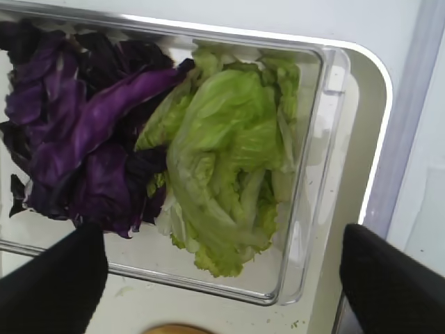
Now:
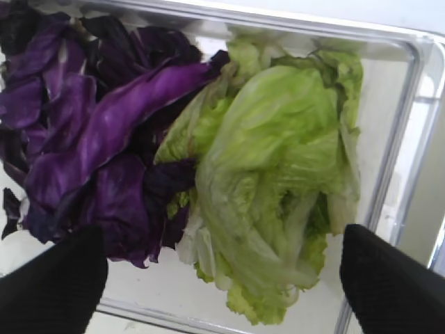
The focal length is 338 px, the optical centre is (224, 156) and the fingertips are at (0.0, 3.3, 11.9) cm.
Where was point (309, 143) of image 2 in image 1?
[251, 129]
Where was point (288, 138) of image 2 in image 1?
[235, 125]
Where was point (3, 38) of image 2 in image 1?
[12, 51]
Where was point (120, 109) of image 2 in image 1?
[106, 106]
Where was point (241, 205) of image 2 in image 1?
[202, 179]
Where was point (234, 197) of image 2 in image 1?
[196, 173]
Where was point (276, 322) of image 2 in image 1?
[233, 275]
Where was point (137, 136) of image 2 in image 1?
[121, 128]
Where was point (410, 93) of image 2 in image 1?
[319, 88]
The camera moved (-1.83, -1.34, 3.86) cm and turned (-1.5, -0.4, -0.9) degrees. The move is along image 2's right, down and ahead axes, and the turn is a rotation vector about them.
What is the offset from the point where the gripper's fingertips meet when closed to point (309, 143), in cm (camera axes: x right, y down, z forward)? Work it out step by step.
Same point in image 1: (251, 129)
Lens distortion: small
Corrected for the turn = (251, 129) rotated by (1.5, 0.4, 0.9) degrees = (254, 121)
Shift in x = 254 - 309 = -55 px
Pixels from centre = 254 - 224 = 30 px
Depth = (focal length * move right - pixels from centre * move ahead) / shift = (338 * (-1.83) - 30 * 3.86) / (-55) = (-618.54 - 115.8) / (-55) = -734.34 / (-55) = 13.4 cm
Right of the camera = (x - centre x) * depth / focal length = (309 - 224) * 13.4 / 338 = 3.4 cm
Down from the camera = (y - centre y) * depth / focal length = (143 - 156) * 13.4 / 338 = -0.5 cm
Offset = (right, down, depth) - fingertips = (3.4, -0.5, 13.4) - (0.0, 3.3, 11.9) = (3.4, -3.8, 1.5) cm
Between the fingers? no
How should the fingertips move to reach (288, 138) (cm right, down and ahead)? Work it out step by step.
Same point in image 1: (235, 125)
Lens distortion: small
Corrected for the turn = (235, 125) rotated by (1.5, 0.4, 0.9) degrees = (238, 116)
Shift in x = 238 - 288 = -50 px
Pixels from centre = 238 - 224 = 14 px
Depth = (focal length * move right - pixels from centre * move ahead) / shift = (338 * (-1.83) - 14 * 3.86) / (-50) = (-618.54 - 54.04) / (-50) = -672.58 / (-50) = 13.5 cm
Right of the camera = (x - centre x) * depth / focal length = (288 - 224) * 13.5 / 338 = 2.6 cm
Down from the camera = (y - centre y) * depth / focal length = (138 - 156) * 13.5 / 338 = -0.7 cm
Offset = (right, down, depth) - fingertips = (2.6, -0.7, 13.5) - (0.0, 3.3, 11.9) = (2.6, -4.0, 1.6) cm
Between the fingers? no
